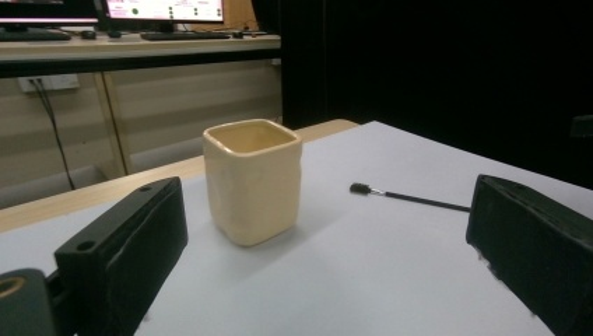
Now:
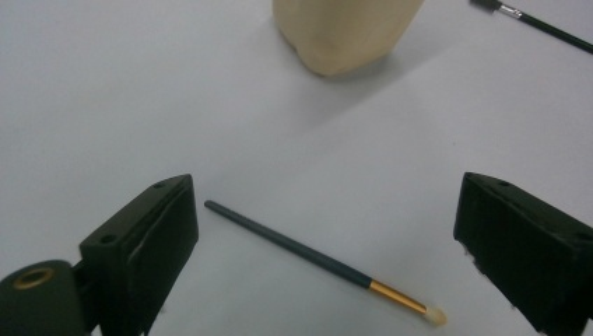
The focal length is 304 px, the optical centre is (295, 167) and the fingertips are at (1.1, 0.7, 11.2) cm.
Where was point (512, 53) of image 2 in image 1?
[386, 215]
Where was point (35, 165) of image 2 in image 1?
out of view
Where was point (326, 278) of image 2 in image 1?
out of view
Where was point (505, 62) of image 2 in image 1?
[382, 220]
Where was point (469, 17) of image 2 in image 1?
[351, 199]
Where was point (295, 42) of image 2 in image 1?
[223, 227]
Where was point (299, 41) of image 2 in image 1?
[225, 225]
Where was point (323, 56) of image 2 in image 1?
[240, 230]
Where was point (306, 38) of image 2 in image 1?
[228, 221]
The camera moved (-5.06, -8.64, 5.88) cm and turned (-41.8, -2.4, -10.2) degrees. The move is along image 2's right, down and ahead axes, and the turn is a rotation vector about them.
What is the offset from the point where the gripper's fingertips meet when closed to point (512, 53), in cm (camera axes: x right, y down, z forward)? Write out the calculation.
Same point in image 1: (386, 215)
Lens distortion: small
Corrected for the turn = (386, 215) rotated by (41.8, 2.4, 10.2) degrees = (427, -7)
Shift in x = 427 - 512 = -85 px
Pixels from centre = 427 - 295 = 132 px
Depth = (focal length * move right - pixels from centre * move ahead) / shift = (304 * (-5.06) - 132 * 5.88) / (-85) = (-1538.24 - 776.16) / (-85) = -2314.4 / (-85) = 27.2 cm
Right of the camera ≈ 19.6 cm
Down from the camera ≈ -10.4 cm
Offset = (right, down, depth) - fingertips = (19.6, -10.4, 27.2) - (1.1, 0.7, 11.2) = (18.5, -11.1, 16.0) cm
Would the fingertips close on that exact spot? no
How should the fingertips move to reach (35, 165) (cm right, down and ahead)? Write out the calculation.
Same point in image 1: out of view, so can't triangulate
Depth ≈ 18.1 cm
Right of the camera ≈ -15.7 cm
Down from the camera ≈ -0.1 cm
Offset = (right, down, depth) - fingertips = (-15.7, -0.1, 18.1) - (1.1, 0.7, 11.2) = (-16.8, -0.8, 6.9) cm
Would the fingertips close on that exact spot? no
